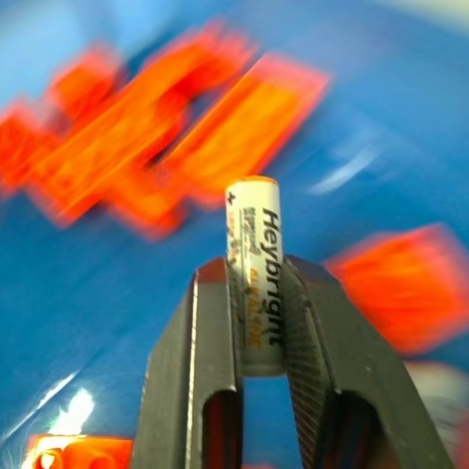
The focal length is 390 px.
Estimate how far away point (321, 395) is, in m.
0.060
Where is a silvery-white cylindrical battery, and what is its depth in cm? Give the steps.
Location: (252, 199)
Opposite edges: (252, 176), (259, 374)
Size in the image = √((259 - 252)² + (374 - 176)²) = 198 px
Actual size ≈ 4.8 cm
Depth = focal length · actual size / size in the image = 390 · 4.8 / 198 = 9.5 cm
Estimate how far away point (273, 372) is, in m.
0.084
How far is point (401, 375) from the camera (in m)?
0.061
